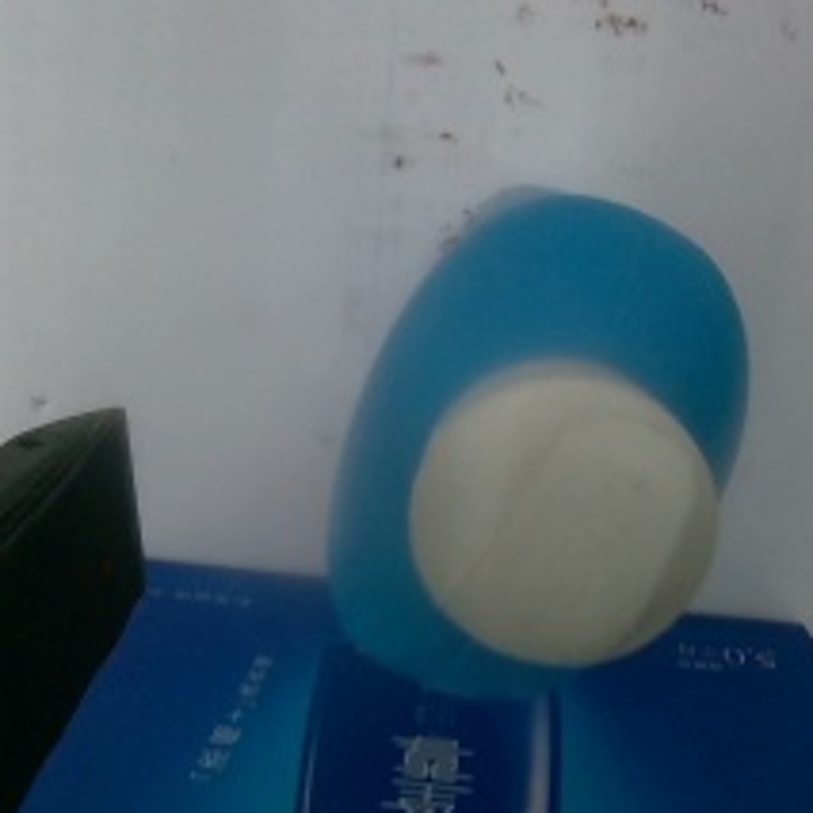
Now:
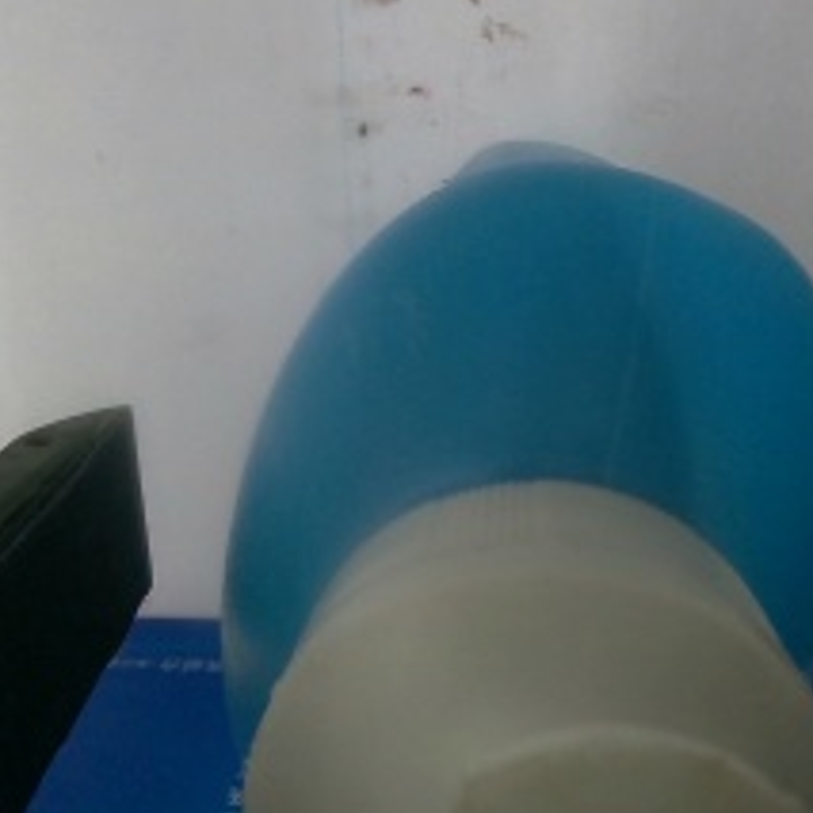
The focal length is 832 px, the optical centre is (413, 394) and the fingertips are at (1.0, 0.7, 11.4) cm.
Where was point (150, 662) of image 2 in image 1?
[164, 591]
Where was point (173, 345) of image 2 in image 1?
[212, 324]
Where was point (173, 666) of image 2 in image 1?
[186, 596]
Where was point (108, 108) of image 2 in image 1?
[183, 119]
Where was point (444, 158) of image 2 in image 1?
[466, 193]
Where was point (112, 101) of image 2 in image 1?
[187, 113]
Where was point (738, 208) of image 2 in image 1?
[698, 245]
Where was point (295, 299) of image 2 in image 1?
[323, 297]
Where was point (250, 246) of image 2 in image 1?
[290, 247]
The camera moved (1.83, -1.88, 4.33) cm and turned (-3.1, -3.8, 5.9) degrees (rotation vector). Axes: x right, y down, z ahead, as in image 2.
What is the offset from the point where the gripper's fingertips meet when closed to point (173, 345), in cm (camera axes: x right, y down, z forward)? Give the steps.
Match in image 1: (212, 324)
Lens distortion: small
Corrected for the turn = (212, 324) rotated by (3.1, 3.8, -5.9) degrees = (260, 298)
Disparity in x = 260 - 173 = 87 px
Pixels from centre = 260 - 413 = -153 px
Depth = (focal length * move right - pixels from centre * move ahead) / disparity = (832 * 1.83 - (-153) * 4.33) / 87 = (1522.56 - (-662.49)) / 87 = 2185.05 / 87 = 25.1 cm
Right of the camera = (x - centre x) * depth / focal length = (173 - 413) * 25.1 / 832 = -7.2 cm
Down from the camera = (y - centre y) * depth / focal length = (345 - 394) * 25.1 / 832 = -1.5 cm
Offset = (right, down, depth) - fingertips = (-7.2, -1.5, 25.1) - (1.0, 0.7, 11.4) = (-8.2, -2.2, 13.7) cm
Would closing now pinch that exact spot? no
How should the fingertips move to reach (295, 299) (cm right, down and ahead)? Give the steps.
Match in image 1: (323, 297)
Lens distortion: small
Corrected for the turn = (323, 297) rotated by (3.1, 3.8, -5.9) degrees = (366, 259)
Disparity in x = 366 - 295 = 71 px
Pixels from centre = 366 - 413 = -47 px
Depth = (focal length * move right - pixels from centre * move ahead) / disparity = (832 * 1.83 - (-47) * 4.33) / 71 = (1522.56 - (-203.51)) / 71 = 1726.07 / 71 = 24.3 cm
Right of the camera = (x - centre x) * depth / focal length = (295 - 413) * 24.3 / 832 = -3.4 cm
Down from the camera = (y - centre y) * depth / focal length = (299 - 394) * 24.3 / 832 = -2.8 cm
Offset = (right, down, depth) - fingertips = (-3.4, -2.8, 24.3) - (1.0, 0.7, 11.4) = (-4.4, -3.5, 12.9) cm
Would closing now pinch that exact spot? no
